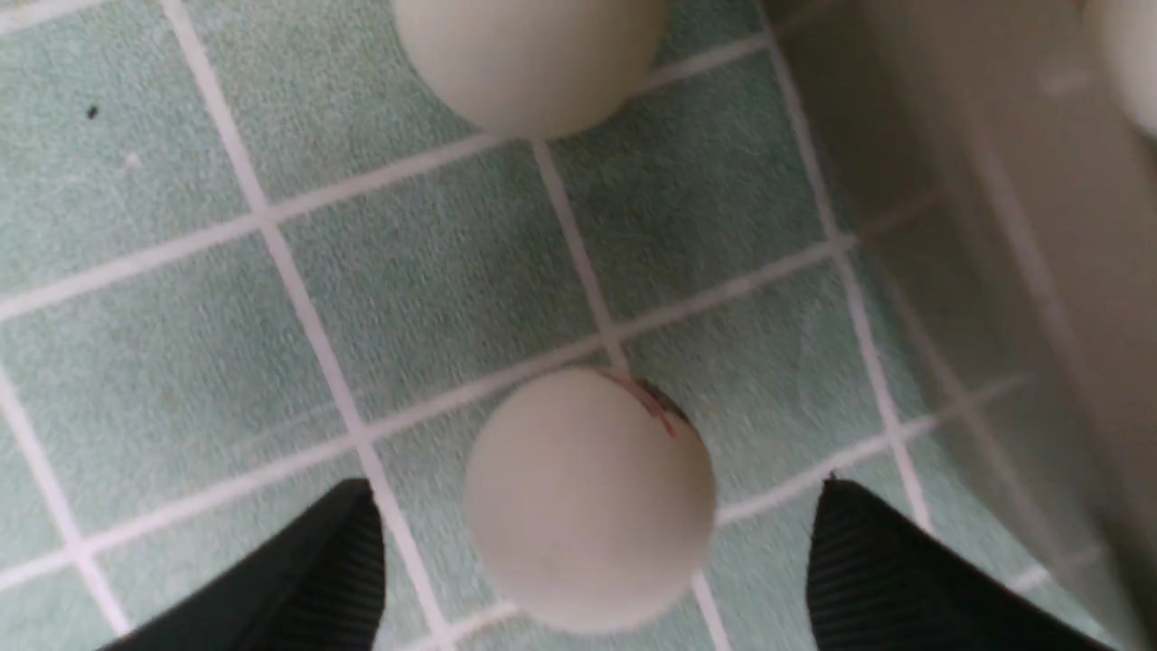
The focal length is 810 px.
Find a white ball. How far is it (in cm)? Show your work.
Pixel: (588, 473)
Edge pixels: (486, 426), (690, 580)
Span in pixels = sqrt((690 - 486)**2 + (580 - 426)**2) = 256 px
Real span ~ 3.9 cm
Depth = focal length * real span / span in pixels = 810 * 3.9 / 256 = 12.3 cm
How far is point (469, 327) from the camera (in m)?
0.145
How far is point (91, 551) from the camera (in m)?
0.136
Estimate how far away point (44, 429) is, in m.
0.133
